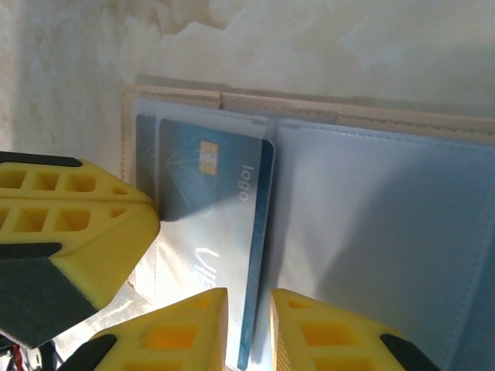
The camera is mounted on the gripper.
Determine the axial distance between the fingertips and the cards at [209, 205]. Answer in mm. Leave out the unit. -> 31
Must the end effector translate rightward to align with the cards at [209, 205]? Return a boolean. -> False
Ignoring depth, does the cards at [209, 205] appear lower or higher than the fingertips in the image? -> Higher
